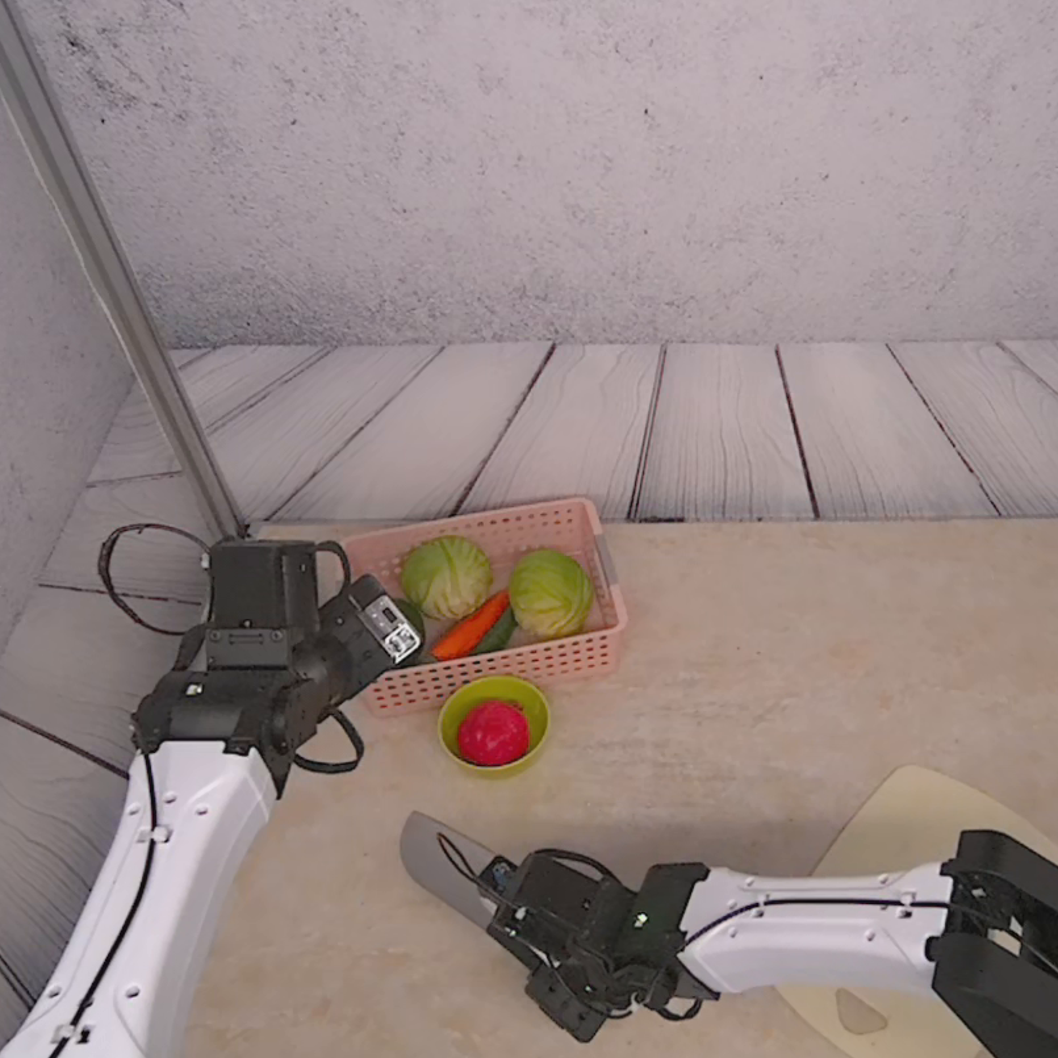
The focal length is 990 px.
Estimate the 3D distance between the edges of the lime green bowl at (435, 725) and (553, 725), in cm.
11.7
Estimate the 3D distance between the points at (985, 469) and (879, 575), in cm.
18.8
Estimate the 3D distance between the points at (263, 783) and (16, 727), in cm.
46.7
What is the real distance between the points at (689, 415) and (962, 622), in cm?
39.5
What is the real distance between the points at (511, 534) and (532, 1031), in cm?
55.0
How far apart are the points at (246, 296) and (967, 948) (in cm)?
93.1
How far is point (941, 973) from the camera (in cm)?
48.5
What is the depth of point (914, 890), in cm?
53.1
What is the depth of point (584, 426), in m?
1.162
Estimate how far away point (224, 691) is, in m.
0.551
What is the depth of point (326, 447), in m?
1.188
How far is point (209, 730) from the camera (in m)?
0.533
